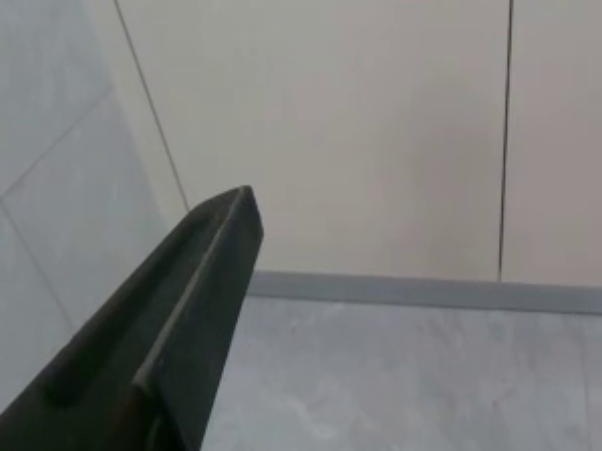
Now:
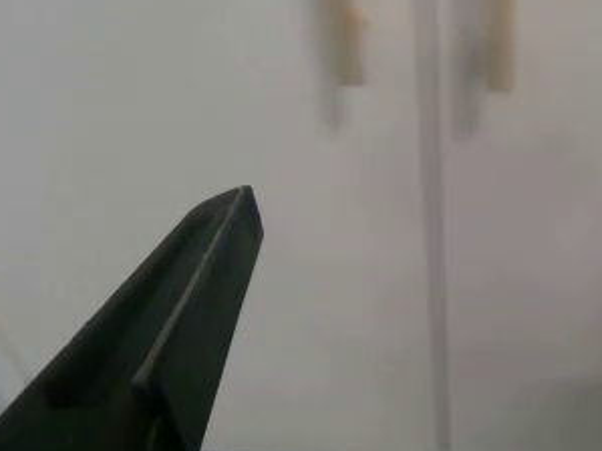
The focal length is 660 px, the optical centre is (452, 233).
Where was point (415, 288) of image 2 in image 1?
[491, 101]
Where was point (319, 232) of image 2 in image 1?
[430, 54]
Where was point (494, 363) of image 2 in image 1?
[541, 168]
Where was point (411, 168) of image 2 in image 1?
[499, 0]
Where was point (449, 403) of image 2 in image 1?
[505, 209]
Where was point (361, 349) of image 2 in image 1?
[446, 158]
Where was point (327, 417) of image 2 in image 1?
[411, 227]
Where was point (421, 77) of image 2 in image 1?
out of view
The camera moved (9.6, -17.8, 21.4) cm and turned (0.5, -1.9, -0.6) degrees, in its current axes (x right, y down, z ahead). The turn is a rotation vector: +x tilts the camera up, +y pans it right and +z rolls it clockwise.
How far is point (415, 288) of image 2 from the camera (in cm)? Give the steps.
Match in image 1: (491, 101)
Lens distortion: small
Corrected for the turn = (491, 101) rotated by (-0.5, 1.9, 0.6) degrees = (514, 107)
Shift in y = 107 − 288 = -181 px
Pixels from centre = 107 − 233 = -126 px
Depth = (focal length × move down − pixels from centre × move ahead) ÷ shift = (660 × (-17.8) − (-126) × 21.4) ÷ (-181) = (-11748 − (-2696.4)) ÷ (-181) = -9051.6 ÷ (-181) = 50.0 cm
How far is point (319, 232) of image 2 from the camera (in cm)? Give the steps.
Match in image 1: (430, 54)
Lens distortion: small
Corrected for the turn = (430, 54) rotated by (-0.5, 1.9, 0.6) degrees = (454, 60)
Shift in y = 60 − 232 = -172 px
Pixels from centre = 60 − 233 = -173 px
Depth = (focal length × move down − pixels from centre × move ahead) ÷ shift = (660 × (-17.8) − (-173) × 21.4) ÷ (-172) = (-11748 − (-3702.2)) ÷ (-172) = -8045.8 ÷ (-172) = 46.8 cm
